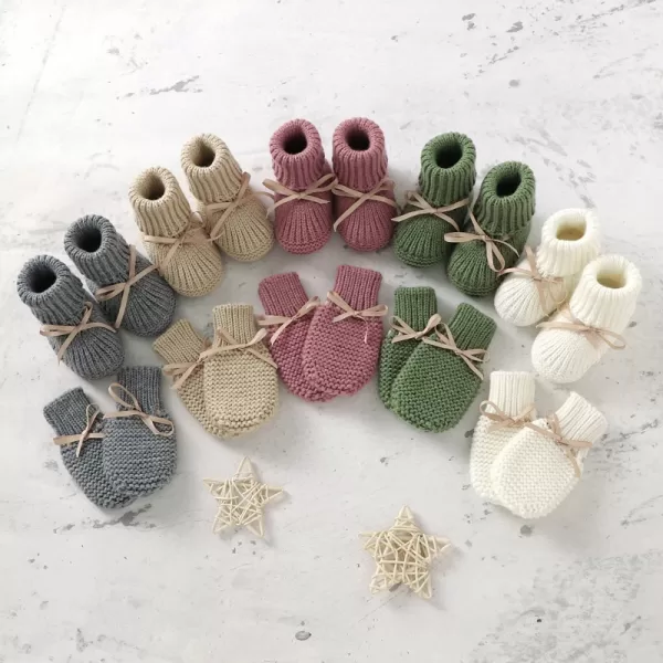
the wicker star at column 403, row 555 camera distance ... 82.9 centimeters
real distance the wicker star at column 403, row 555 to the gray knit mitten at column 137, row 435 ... 23.5 centimeters
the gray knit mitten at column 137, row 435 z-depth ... 84.9 centimeters
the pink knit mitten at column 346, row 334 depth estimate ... 85.9 centimeters
